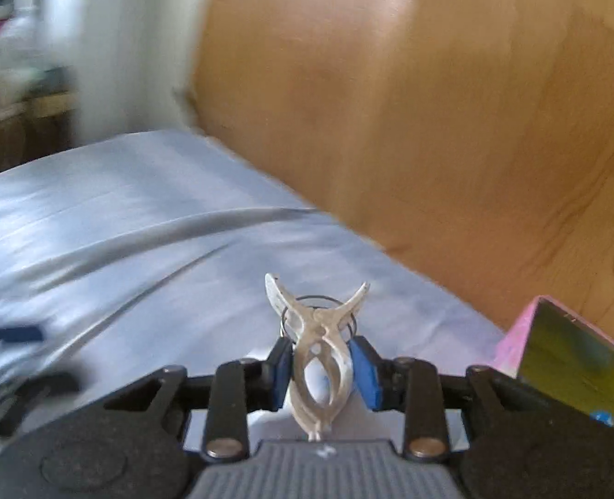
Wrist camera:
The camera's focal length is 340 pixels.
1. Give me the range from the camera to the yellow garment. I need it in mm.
no yellow garment in this image
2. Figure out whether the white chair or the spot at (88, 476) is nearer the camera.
can't see any white chair
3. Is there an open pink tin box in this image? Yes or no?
yes
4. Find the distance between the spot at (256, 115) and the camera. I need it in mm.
450
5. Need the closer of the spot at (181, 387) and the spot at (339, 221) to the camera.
spot at (181, 387)
